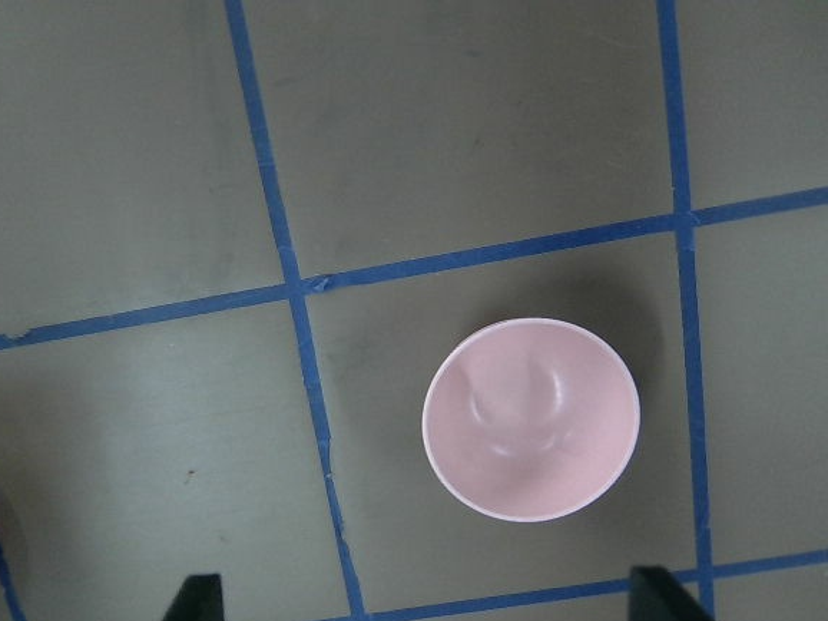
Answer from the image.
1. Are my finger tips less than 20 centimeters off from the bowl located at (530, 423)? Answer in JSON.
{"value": false}
